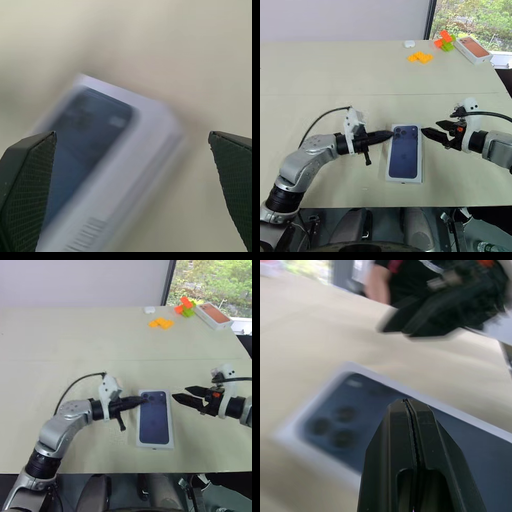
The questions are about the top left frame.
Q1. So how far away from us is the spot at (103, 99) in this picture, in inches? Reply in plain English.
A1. The camera sees the spot at (103, 99) at a depth of 7.0 in.

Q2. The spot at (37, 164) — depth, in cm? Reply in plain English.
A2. Looking through the camera, the spot at (37, 164) is about 7.8 cm away.

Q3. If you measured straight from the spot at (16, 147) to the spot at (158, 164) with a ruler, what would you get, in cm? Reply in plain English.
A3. The direct distance between the spot at (16, 147) and the spot at (158, 164) works out to 9.4 cm.

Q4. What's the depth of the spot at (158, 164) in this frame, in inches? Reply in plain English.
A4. Seen from the camera, the spot at (158, 164) lies at a depth of 6.0 in.

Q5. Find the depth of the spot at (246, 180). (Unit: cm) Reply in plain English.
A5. Along the camera's viewing axis, the spot at (246, 180) is 7.9 cm out.

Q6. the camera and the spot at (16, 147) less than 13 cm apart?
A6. Yes

